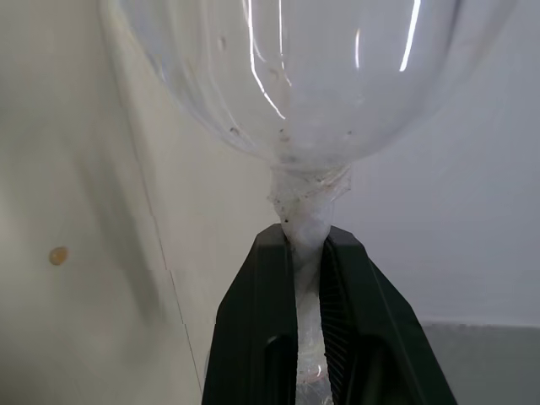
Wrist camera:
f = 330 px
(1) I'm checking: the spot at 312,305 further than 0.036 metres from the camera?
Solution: yes
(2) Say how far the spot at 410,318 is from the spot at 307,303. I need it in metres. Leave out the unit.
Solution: 0.028
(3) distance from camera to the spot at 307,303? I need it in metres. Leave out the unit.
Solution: 0.086
